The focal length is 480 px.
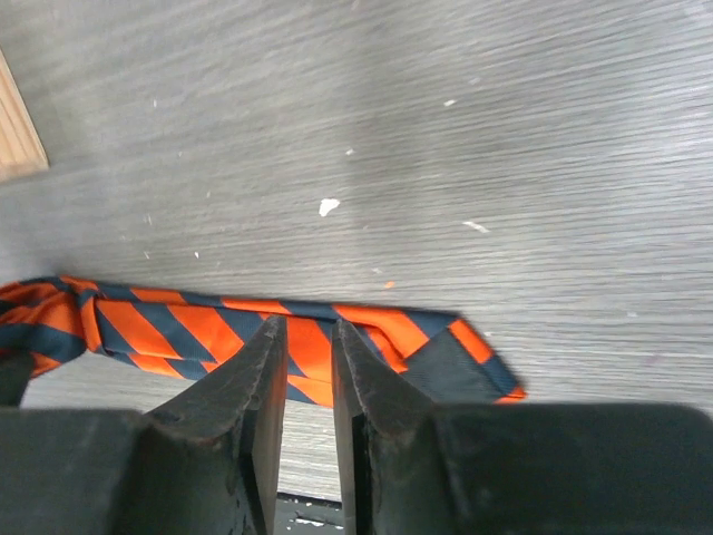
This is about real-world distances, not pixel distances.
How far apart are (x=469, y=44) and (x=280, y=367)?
134 mm

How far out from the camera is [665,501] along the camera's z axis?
0.104ft

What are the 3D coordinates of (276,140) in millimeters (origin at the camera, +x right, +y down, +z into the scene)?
(-36, -57, 216)

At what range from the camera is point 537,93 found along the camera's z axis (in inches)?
7.05

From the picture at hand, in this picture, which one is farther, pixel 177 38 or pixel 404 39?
pixel 177 38

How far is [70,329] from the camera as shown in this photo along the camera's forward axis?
0.912 feet

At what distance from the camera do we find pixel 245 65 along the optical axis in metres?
0.20

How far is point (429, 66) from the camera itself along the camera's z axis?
18.6 centimetres

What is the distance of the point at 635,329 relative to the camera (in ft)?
0.67

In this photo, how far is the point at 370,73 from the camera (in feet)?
0.63

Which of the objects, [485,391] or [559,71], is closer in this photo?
[559,71]

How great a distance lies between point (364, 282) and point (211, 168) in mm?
93

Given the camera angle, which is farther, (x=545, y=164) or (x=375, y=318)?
(x=375, y=318)

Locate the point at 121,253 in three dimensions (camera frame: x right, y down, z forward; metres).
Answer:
(-0.138, -0.008, 0.272)

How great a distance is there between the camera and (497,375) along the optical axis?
225 mm

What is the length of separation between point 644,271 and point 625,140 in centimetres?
5.1

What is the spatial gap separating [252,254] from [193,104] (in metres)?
0.08
